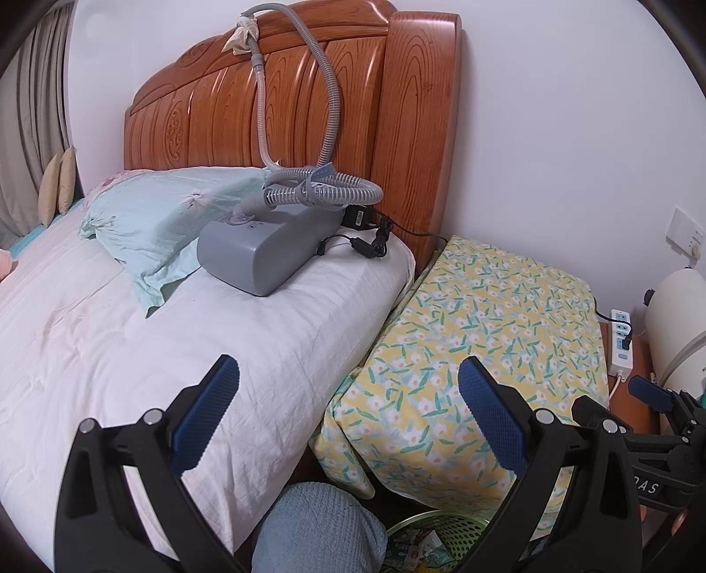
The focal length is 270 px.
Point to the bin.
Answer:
(435, 536)

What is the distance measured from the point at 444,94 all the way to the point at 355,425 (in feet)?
1.766

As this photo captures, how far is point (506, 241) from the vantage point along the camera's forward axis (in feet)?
1.904

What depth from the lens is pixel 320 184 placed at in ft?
1.028

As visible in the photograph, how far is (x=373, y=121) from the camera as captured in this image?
44.9 cm

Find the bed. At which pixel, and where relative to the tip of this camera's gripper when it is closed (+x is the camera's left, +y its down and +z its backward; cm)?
(133, 335), offset (31.1, 3.6, -16.8)

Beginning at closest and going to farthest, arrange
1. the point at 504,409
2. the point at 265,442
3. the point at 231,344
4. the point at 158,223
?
the point at 504,409
the point at 265,442
the point at 231,344
the point at 158,223

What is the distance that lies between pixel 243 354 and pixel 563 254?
2.294 ft

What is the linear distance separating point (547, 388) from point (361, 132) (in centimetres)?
52.6

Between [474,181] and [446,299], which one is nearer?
[446,299]

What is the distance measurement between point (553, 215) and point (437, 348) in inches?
17.79

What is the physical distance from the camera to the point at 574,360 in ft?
1.035

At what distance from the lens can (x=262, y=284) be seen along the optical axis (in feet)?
1.140

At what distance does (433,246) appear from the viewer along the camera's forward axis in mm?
580

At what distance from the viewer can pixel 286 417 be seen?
0.833ft

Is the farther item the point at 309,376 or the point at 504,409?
the point at 309,376

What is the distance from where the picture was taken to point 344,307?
359mm

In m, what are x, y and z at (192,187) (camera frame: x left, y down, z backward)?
(0.319, -0.205, -0.466)

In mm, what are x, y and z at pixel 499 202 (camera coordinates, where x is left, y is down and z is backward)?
(-355, -196, -543)
